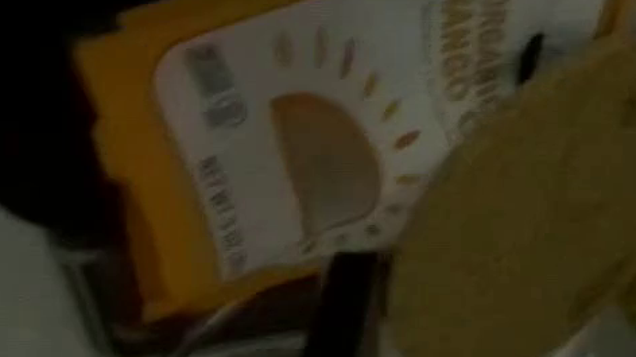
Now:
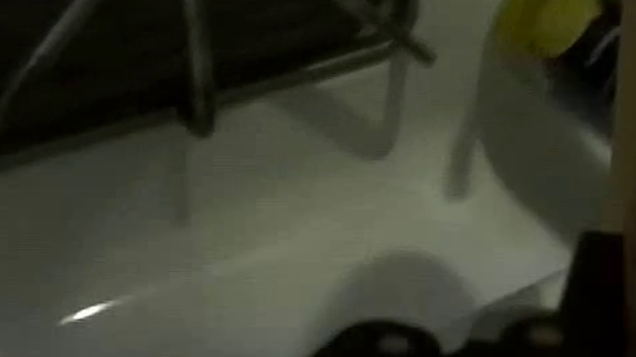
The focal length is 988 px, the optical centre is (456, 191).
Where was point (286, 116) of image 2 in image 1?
hidden
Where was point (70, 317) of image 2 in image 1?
out of view
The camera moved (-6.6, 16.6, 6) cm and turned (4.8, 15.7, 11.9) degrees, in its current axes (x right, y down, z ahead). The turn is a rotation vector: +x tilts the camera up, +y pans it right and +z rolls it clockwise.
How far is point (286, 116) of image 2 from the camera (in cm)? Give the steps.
Same point in image 1: hidden, so can't triangulate
Depth by eye ≈ 42.6 cm
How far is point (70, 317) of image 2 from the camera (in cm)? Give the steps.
Same point in image 1: out of view, so can't triangulate
Depth by eye ≈ 42.7 cm
